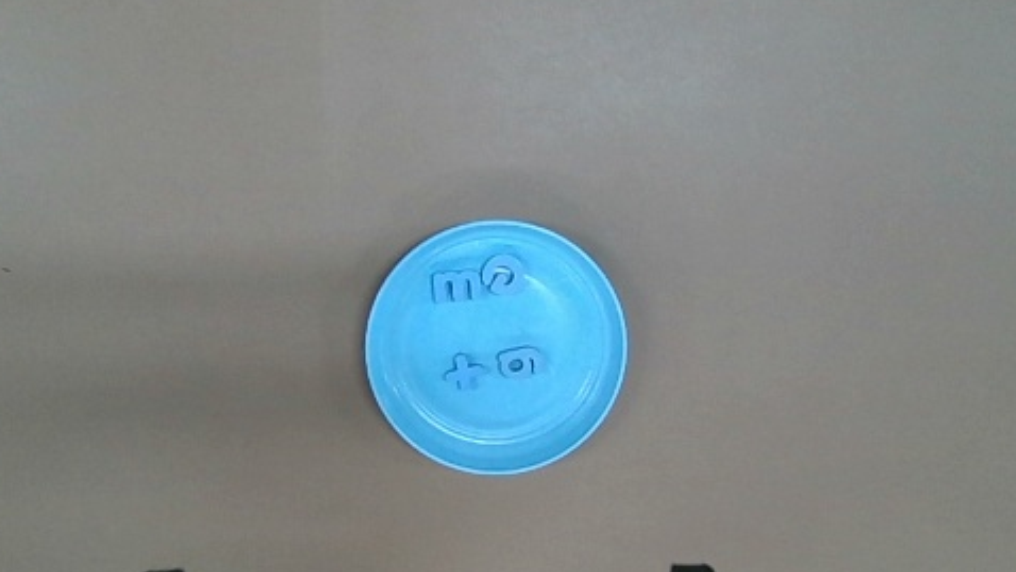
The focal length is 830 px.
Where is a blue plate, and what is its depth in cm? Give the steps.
Location: (494, 332)
Edges: (366, 347), (625, 347)
Size in pixels = 625 - 366 = 259 px
True size ≈ 19.6 cm
Distance from the camera = focal length · true size / size in pixels = 830 · 19.6 / 259 = 62.8 cm
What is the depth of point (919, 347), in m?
0.649
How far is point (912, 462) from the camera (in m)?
0.664
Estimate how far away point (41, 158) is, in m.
0.615
